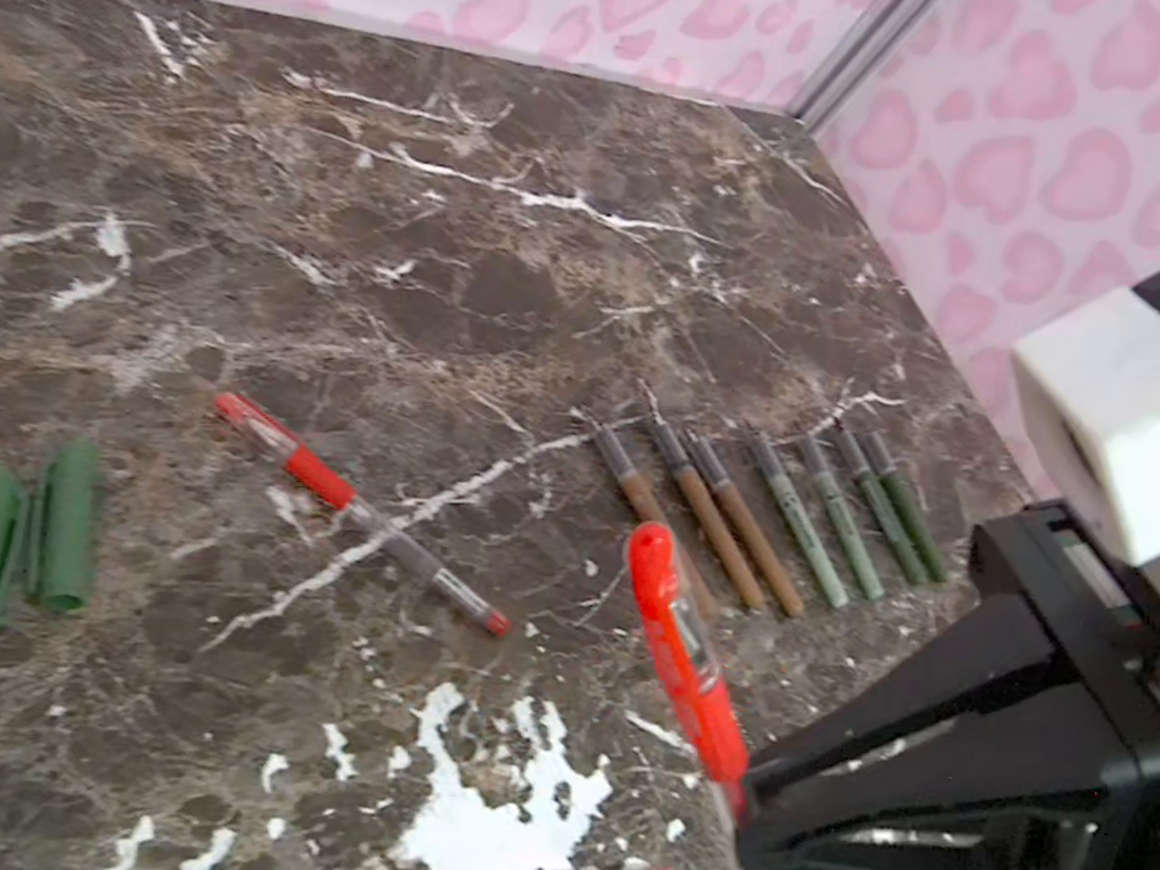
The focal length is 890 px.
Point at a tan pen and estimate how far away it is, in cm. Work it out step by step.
Location: (706, 452)
Endpoints: (693, 434), (799, 615)
Size in the image = √((799 - 693)² + (615 - 434)²) = 210 px
Physical size ≈ 11.5 cm
Depth = focal length × physical size / size in the image = 890 × 11.5 / 210 = 48.7 cm
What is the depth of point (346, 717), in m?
0.337
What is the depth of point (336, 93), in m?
0.507
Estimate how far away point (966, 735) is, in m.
0.188
